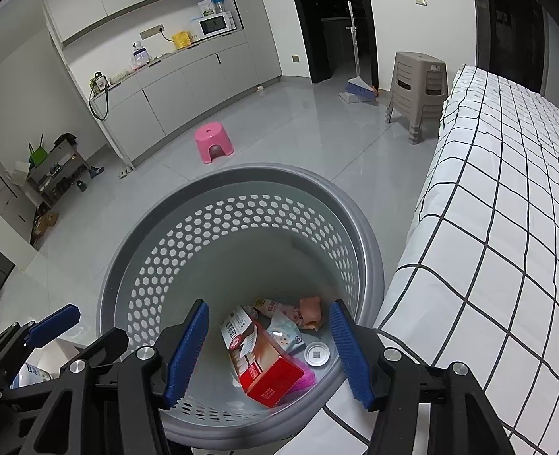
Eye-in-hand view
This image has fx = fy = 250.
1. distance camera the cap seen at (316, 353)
Somewhere near 13.5 in.
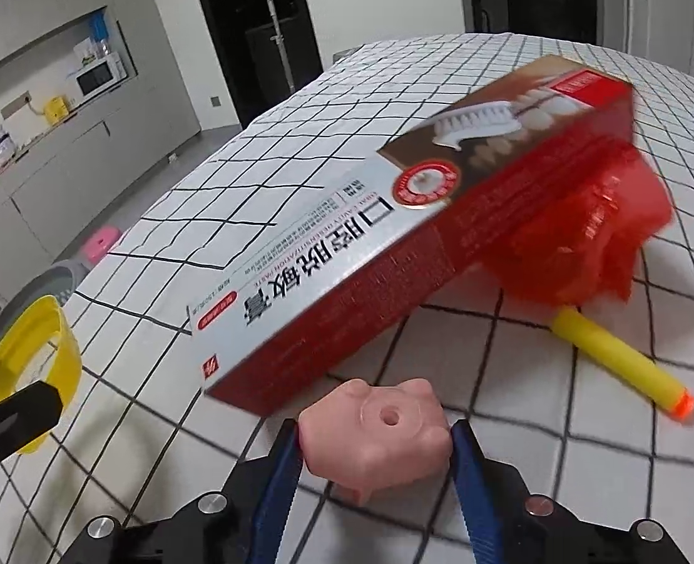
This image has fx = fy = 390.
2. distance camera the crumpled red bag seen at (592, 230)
Somewhere near 4.7 in.
